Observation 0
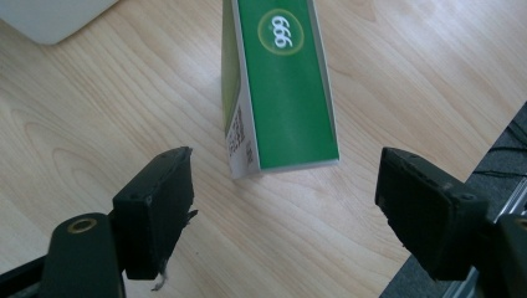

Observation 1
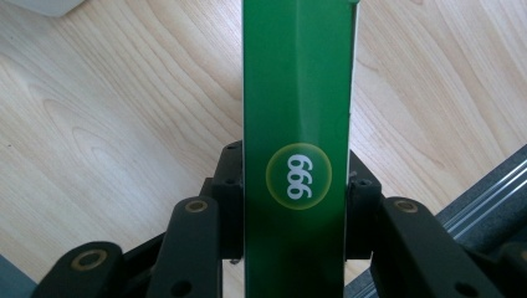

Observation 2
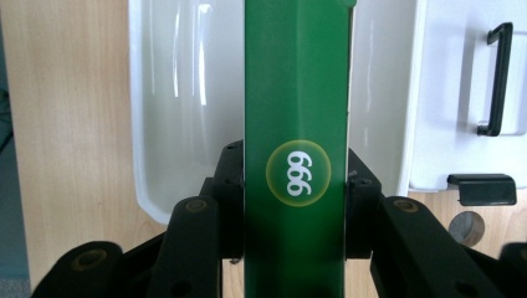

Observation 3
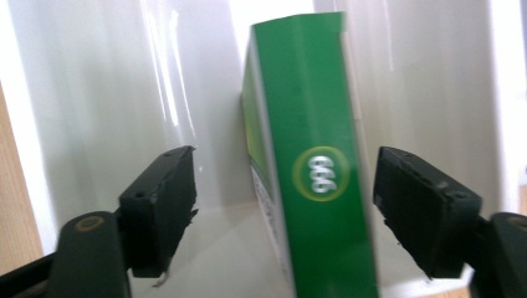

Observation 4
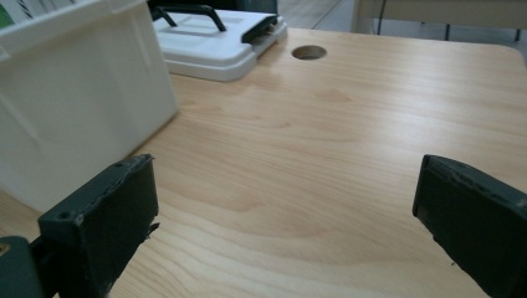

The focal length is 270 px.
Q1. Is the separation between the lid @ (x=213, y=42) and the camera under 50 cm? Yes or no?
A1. yes

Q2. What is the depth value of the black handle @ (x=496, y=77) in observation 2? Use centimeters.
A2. about 24.9 cm

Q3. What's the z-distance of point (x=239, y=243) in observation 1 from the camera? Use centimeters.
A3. about 8.2 cm

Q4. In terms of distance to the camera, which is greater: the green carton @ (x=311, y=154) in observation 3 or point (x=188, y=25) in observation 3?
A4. point (x=188, y=25) in observation 3

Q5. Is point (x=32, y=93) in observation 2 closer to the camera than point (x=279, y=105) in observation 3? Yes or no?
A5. no

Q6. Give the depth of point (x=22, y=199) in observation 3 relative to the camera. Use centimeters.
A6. about 21.8 cm

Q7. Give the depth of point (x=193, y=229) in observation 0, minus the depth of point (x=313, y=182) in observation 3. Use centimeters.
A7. 13.5 cm

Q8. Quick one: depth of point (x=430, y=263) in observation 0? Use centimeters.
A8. about 7.1 cm

